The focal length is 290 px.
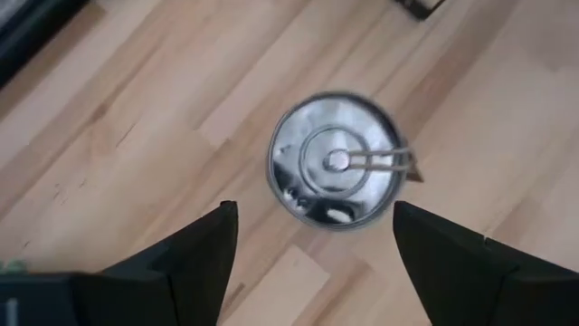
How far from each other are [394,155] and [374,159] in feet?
0.037

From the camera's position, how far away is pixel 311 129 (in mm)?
158

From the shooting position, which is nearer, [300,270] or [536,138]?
[300,270]

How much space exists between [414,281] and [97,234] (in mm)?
235

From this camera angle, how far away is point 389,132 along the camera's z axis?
161 mm

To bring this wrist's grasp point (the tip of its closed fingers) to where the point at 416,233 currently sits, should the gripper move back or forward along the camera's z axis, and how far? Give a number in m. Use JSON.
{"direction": "back", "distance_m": 0.020}

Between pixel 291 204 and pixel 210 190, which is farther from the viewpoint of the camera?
pixel 210 190

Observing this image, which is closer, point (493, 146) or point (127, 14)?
point (127, 14)

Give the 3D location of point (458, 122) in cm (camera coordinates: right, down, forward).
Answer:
(14.7, -3.8, 25.8)

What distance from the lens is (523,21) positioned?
26.8 centimetres

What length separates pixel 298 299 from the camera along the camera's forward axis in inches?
9.41

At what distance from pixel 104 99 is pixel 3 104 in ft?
0.243

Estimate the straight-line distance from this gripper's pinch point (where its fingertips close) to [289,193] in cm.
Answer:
4.7

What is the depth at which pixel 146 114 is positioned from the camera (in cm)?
23.5

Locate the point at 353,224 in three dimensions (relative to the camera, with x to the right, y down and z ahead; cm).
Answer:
(3.3, 3.1, 15.7)

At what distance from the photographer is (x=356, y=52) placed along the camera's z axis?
0.830 ft

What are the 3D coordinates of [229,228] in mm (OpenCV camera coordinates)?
(-20, 20, 92)

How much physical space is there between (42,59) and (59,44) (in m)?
0.017

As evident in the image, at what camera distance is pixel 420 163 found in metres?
0.253

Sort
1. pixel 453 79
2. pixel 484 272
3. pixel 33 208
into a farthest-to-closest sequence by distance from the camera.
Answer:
pixel 453 79
pixel 33 208
pixel 484 272

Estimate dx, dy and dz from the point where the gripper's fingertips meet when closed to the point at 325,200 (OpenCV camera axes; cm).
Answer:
(0.8, -0.1, 4.7)

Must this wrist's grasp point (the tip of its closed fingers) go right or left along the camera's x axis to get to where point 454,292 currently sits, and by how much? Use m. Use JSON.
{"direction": "right", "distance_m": 0.031}

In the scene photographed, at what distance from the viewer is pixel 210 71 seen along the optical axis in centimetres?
24.1

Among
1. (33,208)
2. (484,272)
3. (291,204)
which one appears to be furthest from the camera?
(33,208)

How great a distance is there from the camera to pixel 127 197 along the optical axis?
231 mm

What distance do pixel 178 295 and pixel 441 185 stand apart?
0.811 feet

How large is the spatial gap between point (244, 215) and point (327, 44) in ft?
0.524
